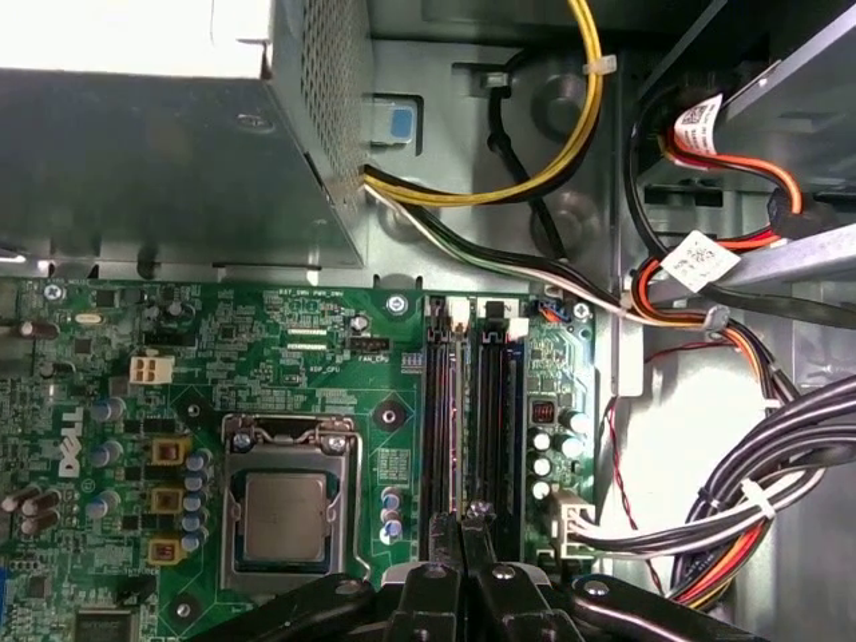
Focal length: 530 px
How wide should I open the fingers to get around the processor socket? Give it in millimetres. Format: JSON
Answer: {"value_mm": 30}
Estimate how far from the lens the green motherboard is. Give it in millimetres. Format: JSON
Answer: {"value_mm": 206}
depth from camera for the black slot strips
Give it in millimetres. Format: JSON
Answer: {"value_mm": 203}
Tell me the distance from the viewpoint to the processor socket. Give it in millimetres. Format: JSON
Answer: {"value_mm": 196}
